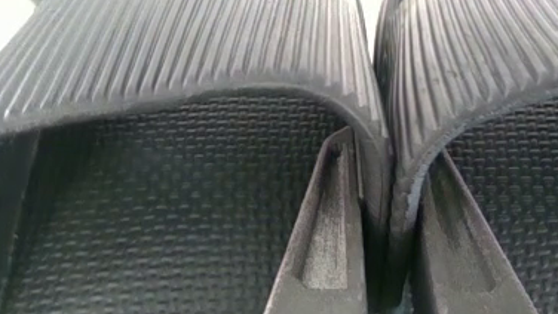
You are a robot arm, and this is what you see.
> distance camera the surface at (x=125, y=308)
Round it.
Around 0.13 meters.
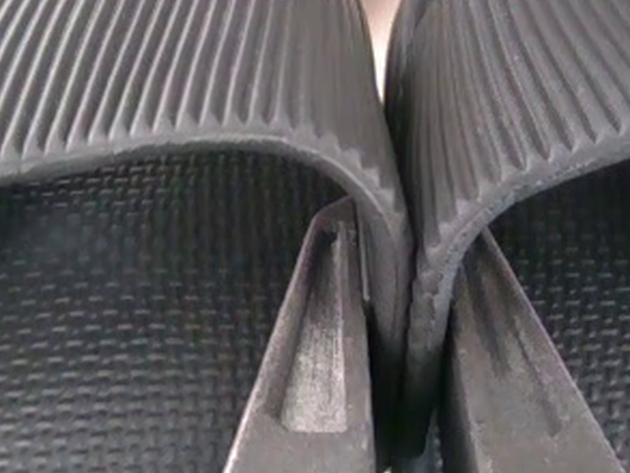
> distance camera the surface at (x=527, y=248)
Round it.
Around 0.13 meters.
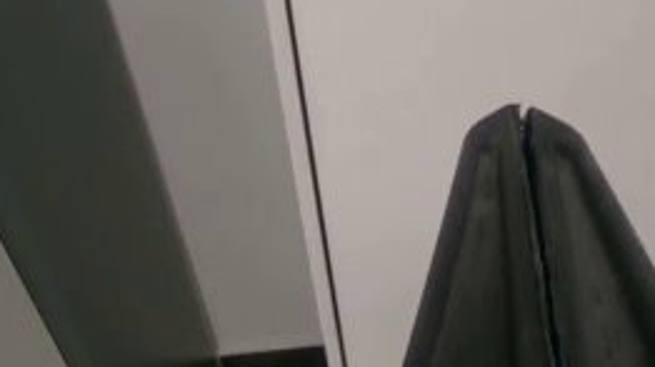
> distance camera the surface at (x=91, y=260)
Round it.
Around 0.67 meters.
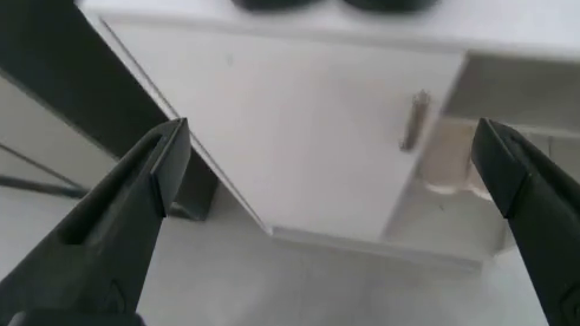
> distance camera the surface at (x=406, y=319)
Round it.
Around 0.95 meters.
